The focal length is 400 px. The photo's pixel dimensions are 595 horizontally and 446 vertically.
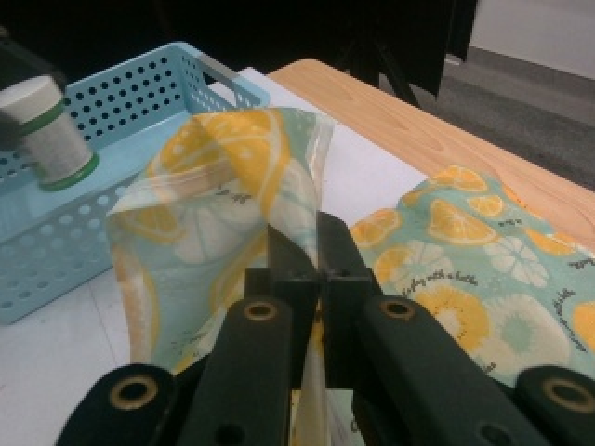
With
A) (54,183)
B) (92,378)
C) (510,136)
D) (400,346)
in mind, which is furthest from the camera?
(510,136)

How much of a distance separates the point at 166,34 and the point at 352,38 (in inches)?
25.58

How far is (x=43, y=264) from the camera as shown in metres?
0.29

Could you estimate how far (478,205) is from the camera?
1.056ft

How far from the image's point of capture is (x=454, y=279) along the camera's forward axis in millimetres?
259

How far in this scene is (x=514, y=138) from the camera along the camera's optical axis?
137.8 centimetres

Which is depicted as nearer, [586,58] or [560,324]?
[560,324]

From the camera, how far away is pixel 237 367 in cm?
5.8

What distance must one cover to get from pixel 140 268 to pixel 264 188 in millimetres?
73

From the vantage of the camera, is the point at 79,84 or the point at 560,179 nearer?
the point at 560,179

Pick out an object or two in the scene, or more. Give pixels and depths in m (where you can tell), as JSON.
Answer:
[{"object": "small white jar", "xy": [52, 131], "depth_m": 0.207}, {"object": "lemon-print bag", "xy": [235, 207]}]

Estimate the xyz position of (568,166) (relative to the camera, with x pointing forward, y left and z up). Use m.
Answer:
(1.265, -0.804, 0.170)

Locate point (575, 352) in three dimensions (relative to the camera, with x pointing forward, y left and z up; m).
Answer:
(0.224, -0.146, -0.068)

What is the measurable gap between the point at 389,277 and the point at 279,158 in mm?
190

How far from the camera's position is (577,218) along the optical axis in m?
0.34

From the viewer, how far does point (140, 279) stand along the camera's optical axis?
5.92 inches

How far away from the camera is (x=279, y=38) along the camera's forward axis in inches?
50.41

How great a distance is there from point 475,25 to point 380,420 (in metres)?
1.91
